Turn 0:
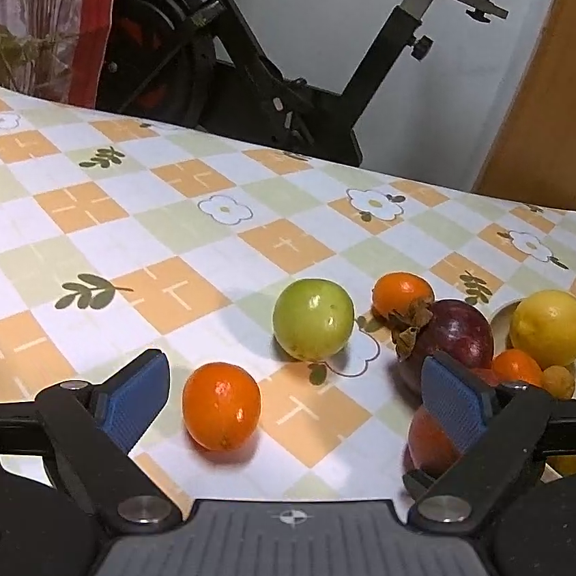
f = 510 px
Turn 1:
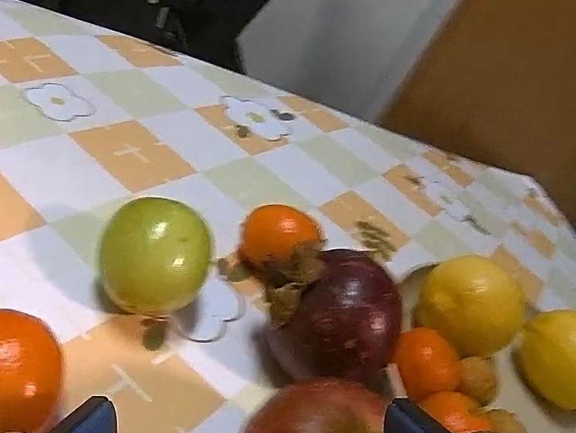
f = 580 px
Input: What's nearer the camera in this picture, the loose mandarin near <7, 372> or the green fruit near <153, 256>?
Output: The loose mandarin.
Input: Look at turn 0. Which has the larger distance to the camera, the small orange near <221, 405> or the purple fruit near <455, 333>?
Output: The purple fruit.
